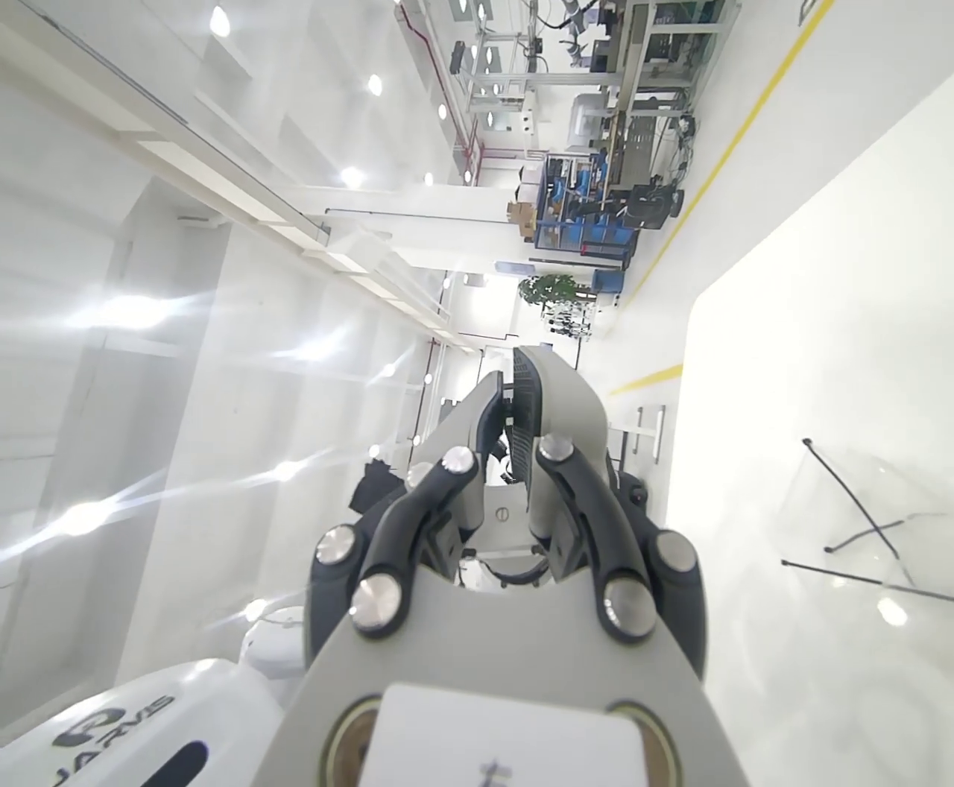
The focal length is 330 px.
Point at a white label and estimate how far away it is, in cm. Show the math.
Pixel: (432, 736)
Edges: (373, 735), (639, 735)
Span in pixels = 639 - 373 = 266 px
Actual span ≈ 3.7 cm
Depth = focal length * actual span / span in pixels = 330 * 3.7 / 266 = 4.6 cm
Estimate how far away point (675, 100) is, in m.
3.31
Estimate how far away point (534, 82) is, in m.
3.58
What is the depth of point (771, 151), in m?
1.74
